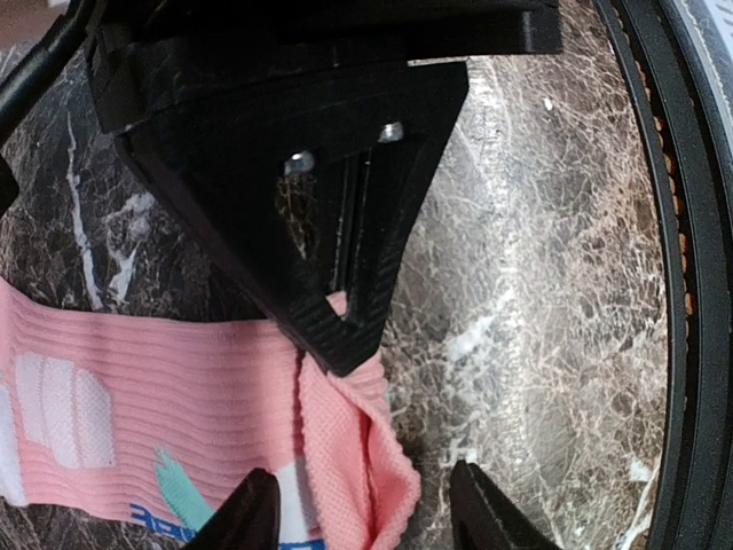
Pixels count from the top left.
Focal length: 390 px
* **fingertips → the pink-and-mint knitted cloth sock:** 82 mm
